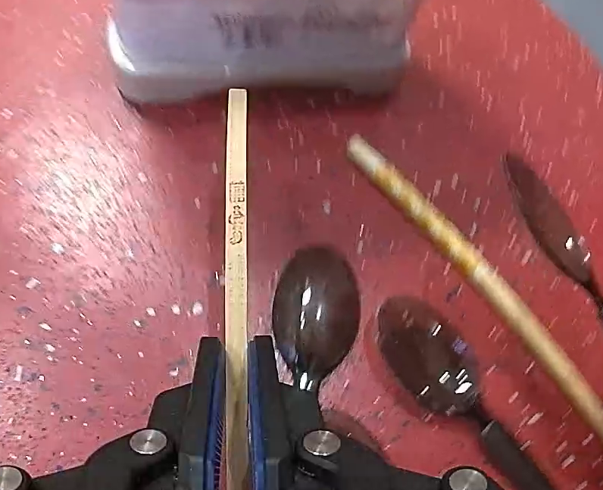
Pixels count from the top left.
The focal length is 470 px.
> Which sits further from the lens, the spot at (421, 301) or the spot at (429, 355)? Reply in plain English.
It would be the spot at (421, 301).
> Does this frame include the plain wooden chopstick? Yes or no?
yes
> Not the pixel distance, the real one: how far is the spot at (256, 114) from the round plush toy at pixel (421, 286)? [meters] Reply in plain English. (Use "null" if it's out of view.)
null
